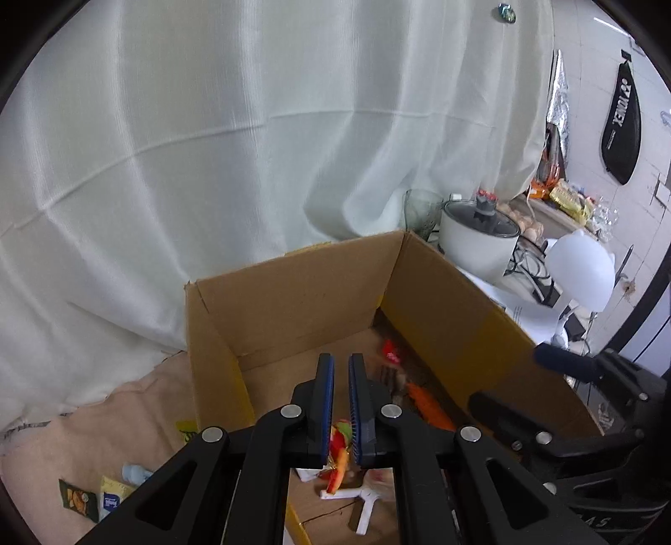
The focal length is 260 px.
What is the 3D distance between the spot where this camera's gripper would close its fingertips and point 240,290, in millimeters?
145

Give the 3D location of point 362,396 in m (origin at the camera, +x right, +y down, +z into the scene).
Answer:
(0.008, 0.037, 0.087)

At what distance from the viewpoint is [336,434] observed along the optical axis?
9.46 inches

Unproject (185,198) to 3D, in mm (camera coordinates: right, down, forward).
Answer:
(-158, -97, 216)

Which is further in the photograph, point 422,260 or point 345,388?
point 345,388

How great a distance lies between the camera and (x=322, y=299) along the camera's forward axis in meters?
0.293

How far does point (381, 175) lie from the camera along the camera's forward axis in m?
0.373

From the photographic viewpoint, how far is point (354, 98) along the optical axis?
0.864ft

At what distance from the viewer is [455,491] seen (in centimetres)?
5.3

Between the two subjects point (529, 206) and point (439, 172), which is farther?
point (529, 206)

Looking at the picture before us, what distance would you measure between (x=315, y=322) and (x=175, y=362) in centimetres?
22.1

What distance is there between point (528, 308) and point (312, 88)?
46.3 centimetres

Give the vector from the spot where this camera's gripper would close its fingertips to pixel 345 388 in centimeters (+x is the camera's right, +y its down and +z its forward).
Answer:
(0.6, 8.3, 17.4)

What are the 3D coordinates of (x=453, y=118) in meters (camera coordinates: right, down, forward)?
(0.237, -0.370, 0.413)

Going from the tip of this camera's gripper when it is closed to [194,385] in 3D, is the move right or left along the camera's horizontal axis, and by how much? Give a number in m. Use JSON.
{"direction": "left", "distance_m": 0.093}

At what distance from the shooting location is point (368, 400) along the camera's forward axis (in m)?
0.086

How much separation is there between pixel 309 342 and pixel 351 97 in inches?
12.93

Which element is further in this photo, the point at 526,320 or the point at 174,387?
the point at 526,320

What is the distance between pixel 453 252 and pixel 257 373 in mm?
394

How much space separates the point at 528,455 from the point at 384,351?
0.904 ft

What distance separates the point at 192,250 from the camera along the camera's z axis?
262 mm

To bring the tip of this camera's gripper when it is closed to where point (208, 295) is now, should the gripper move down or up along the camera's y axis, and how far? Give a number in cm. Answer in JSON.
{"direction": "up", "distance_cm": 3.3}

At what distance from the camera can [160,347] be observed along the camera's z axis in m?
0.335

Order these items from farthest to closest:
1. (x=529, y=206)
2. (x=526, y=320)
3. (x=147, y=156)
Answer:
(x=529, y=206) → (x=526, y=320) → (x=147, y=156)

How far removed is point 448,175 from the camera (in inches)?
20.54

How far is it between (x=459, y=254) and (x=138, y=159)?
50.1 centimetres

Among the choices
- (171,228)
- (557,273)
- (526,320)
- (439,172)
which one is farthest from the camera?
(439,172)
